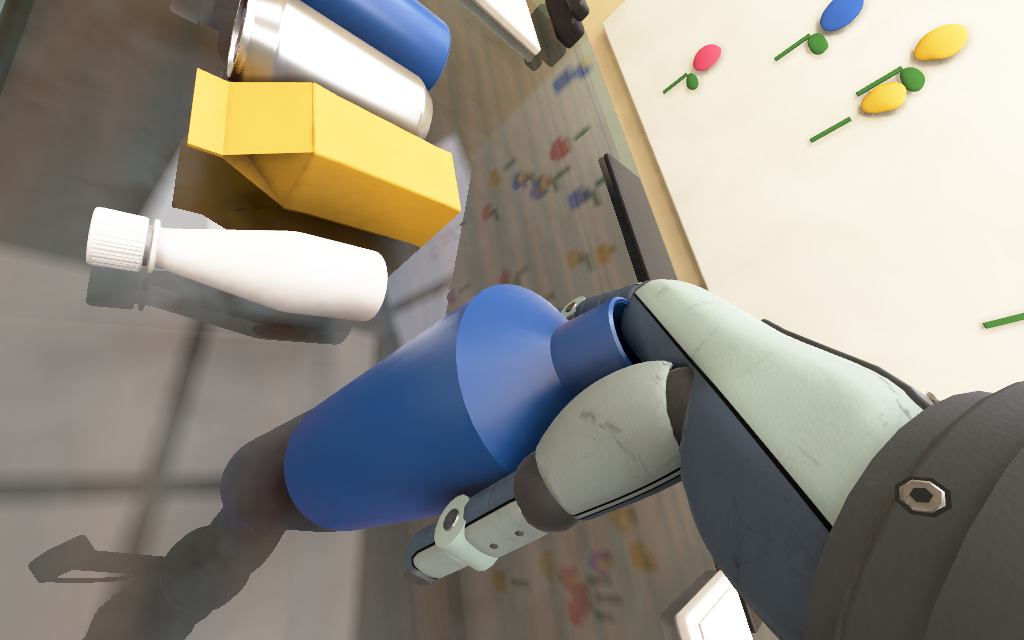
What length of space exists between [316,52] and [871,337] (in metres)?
1.507

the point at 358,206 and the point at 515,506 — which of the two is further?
the point at 358,206

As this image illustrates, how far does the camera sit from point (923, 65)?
1.135 metres

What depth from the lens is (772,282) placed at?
1338mm

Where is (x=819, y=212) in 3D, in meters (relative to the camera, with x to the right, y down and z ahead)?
(1.008, -0.352, 1.268)

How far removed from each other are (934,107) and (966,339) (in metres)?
0.667

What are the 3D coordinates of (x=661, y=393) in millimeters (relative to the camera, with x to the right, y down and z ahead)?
(29, 14, 75)

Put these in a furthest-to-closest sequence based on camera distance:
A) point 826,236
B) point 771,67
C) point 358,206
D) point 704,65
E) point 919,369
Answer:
1. point 704,65
2. point 771,67
3. point 826,236
4. point 919,369
5. point 358,206

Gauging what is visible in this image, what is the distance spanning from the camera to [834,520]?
46 mm

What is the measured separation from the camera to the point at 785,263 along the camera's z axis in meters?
1.317

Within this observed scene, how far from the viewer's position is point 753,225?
1.400 metres

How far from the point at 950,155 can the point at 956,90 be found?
18.6cm

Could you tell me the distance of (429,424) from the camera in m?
0.110

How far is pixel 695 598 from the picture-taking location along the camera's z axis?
0.388 metres

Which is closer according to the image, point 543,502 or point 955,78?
point 543,502

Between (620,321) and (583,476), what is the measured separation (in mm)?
53

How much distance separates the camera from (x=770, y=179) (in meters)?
1.379

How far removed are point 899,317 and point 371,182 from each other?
1.481m

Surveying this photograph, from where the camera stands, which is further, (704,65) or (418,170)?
(704,65)

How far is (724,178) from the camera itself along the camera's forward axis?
1.490m

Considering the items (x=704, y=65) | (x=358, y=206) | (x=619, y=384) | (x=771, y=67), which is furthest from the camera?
(x=704, y=65)

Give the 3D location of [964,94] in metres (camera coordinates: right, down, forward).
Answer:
(1.251, -0.623, 1.070)

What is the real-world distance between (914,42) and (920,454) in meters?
1.813
